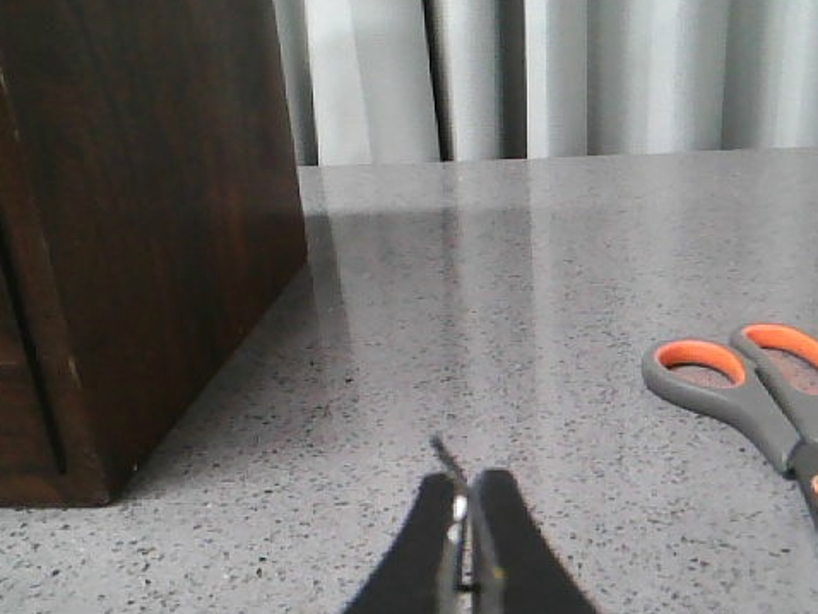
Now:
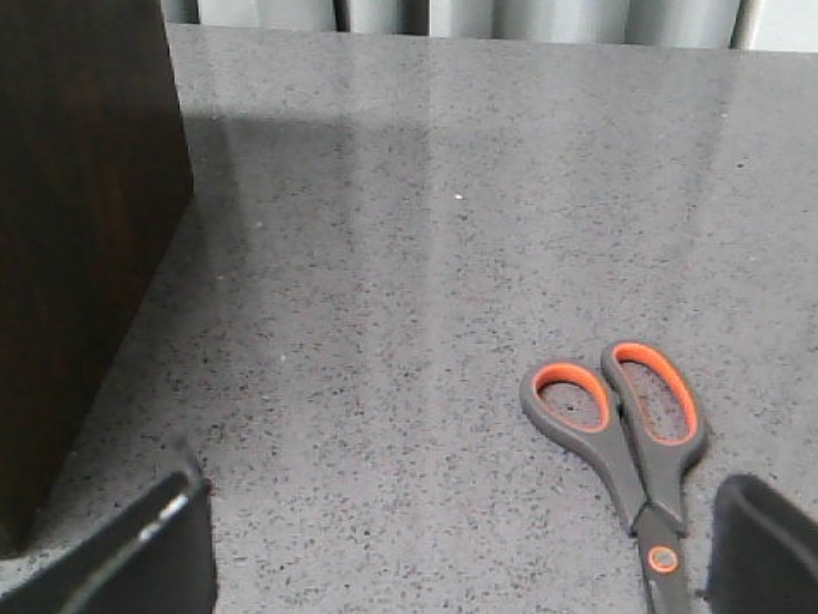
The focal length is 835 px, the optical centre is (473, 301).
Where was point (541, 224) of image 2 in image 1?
[651, 262]
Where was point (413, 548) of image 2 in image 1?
[532, 492]
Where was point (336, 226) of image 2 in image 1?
[442, 273]
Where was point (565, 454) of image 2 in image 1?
[699, 417]
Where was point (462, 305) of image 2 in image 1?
[573, 317]
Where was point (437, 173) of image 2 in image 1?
[541, 236]
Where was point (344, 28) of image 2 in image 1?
[449, 160]
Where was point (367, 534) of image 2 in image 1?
hidden
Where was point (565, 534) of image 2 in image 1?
[708, 479]
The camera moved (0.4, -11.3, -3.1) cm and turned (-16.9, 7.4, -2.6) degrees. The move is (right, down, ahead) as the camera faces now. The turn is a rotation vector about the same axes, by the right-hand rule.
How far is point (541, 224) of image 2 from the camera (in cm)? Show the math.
Same point in image 1: (651, 262)
Lens distortion: small
With the camera's turn undone = (651, 262) rotated by (16.9, -7.4, 2.6) degrees = (554, 13)
Shift in y = 13 - 224 = -211 px
Pixels from centre = 13 - 301 = -288 px
Depth = (focal length * move down - pixels from centre * move ahead) / shift = (835 * (-11.3) - (-288) * (-3.1)) / (-211) = (-9435.5 - 892.8) / (-211) = -10328.3 / (-211) = 48.9 cm
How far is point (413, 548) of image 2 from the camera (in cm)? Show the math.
Same point in image 1: (532, 492)
Lens distortion: small
With the camera's turn undone = (532, 492) rotated by (16.9, -7.4, 2.6) degrees = (420, 242)
Shift in y = 242 - 548 = -306 px
Pixels from centre = 242 - 301 = -59 px
Depth = (focal length * move down - pixels from centre * move ahead) / shift = (835 * (-11.3) - (-59) * (-3.1)) / (-306) = (-9435.5 - 182.9) / (-306) = -9618.4 / (-306) = 31.4 cm
